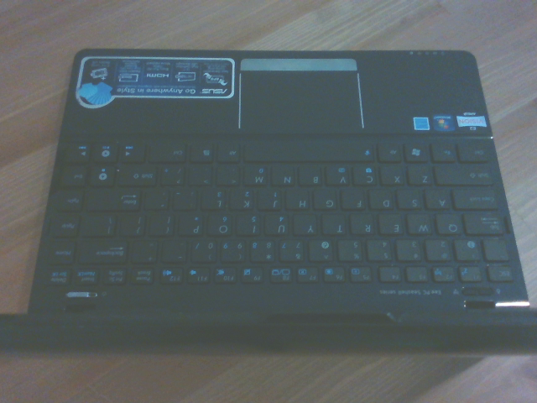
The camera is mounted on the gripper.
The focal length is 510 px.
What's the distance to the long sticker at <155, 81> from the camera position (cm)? Looks like 36.6 cm.
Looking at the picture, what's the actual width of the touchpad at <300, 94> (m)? Around 0.087 m, I'd say.
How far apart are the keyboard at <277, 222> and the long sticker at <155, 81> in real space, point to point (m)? Around 0.137 m, point to point.
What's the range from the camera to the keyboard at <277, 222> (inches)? It's roughly 13.0 in from the lens.
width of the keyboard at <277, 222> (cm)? About 9.1 cm across.
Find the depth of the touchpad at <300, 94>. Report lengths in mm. Looks like 367 mm.
